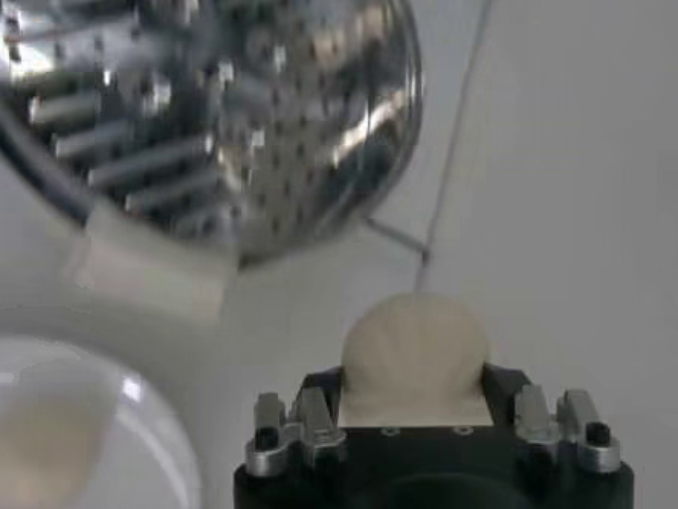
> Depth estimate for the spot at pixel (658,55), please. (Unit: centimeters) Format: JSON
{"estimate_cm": 50.1}
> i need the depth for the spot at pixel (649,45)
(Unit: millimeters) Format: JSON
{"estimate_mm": 517}
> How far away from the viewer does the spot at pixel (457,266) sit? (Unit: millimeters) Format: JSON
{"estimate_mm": 614}
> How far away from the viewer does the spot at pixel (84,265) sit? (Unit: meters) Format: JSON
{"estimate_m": 0.289}
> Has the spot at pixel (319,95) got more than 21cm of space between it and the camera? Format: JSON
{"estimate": true}
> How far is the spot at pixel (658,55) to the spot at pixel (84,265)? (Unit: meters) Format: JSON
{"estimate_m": 0.565}
